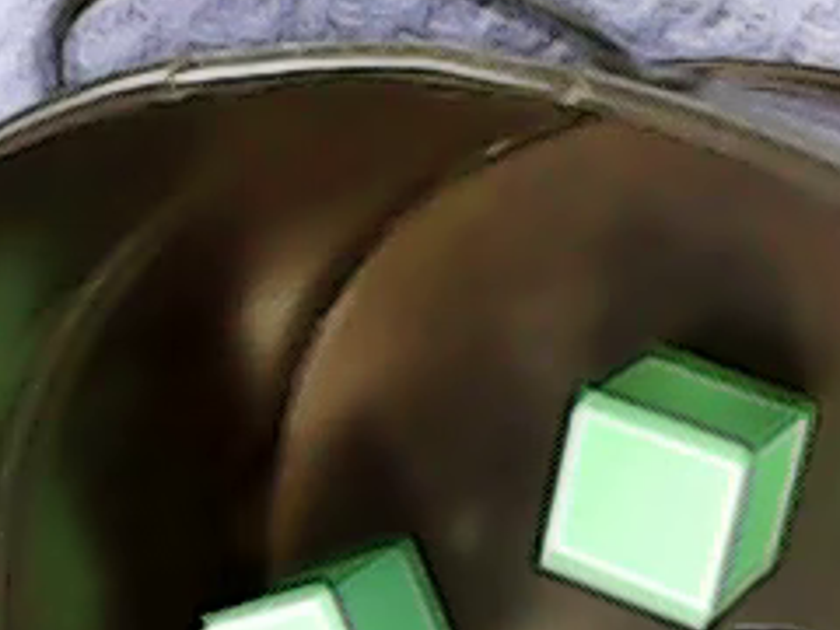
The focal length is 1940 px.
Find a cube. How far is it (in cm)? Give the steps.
Position in the image: (684, 449)
Edges: (627, 604), (718, 369)
Span in the image = √((718 - 627)² + (604 - 369)²) = 252 px
Real span ≈ 3.2 cm
Distance = focal length × real span / span in the image = 1940 × 3.2 / 252 = 24.6 cm
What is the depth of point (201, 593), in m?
0.28
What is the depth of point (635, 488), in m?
0.24
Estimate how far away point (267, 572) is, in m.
0.29
